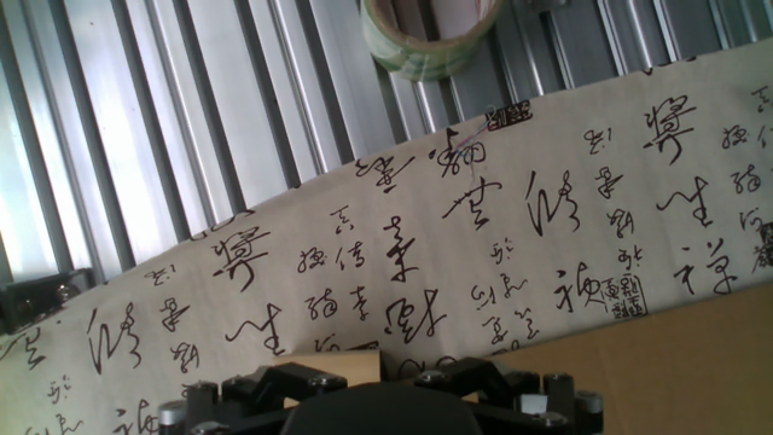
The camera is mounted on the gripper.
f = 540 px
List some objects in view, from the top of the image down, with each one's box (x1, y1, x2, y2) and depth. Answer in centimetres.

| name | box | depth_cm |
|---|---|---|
| clear tape roll | [361, 0, 502, 81] | 33.5 |
| black plastic part | [0, 268, 94, 335] | 32.8 |
| brown cardboard box | [496, 285, 773, 435] | 37.3 |
| brown cardboard box | [273, 350, 380, 387] | 30.9 |

